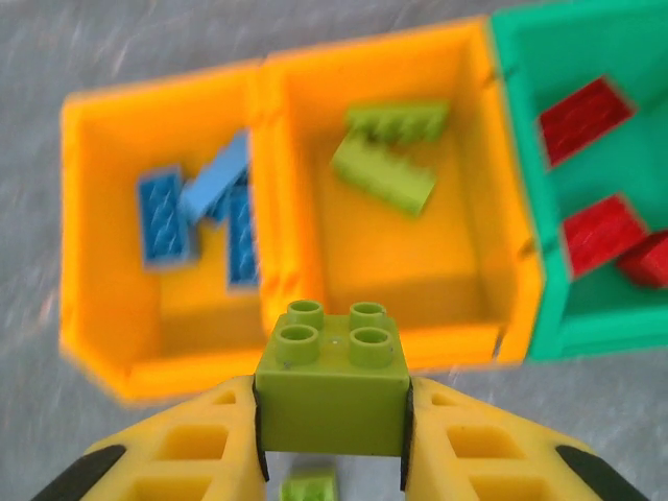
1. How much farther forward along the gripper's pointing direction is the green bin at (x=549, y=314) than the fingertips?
9.4 cm more.
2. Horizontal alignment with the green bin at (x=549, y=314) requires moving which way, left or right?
I'm going with right.
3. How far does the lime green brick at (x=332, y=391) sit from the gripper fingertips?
Around 1.2 cm, I'd say.
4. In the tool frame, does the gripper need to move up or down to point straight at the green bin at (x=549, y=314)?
It's down in the gripper's frame.
